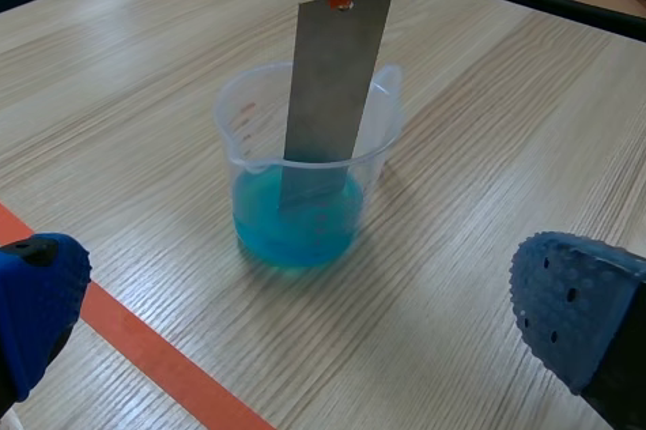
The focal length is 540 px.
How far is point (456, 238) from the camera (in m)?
0.33
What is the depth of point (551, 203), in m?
0.35
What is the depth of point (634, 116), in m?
0.42
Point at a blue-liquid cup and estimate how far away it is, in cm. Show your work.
Pixel: (310, 230)
Edges: (227, 164), (382, 164)
Size in pixels = 382 - 227 = 155 px
True size: about 7.8 cm
Distance from the camera = focal length * true size / size in pixels = 540 * 7.8 / 155 = 27.2 cm
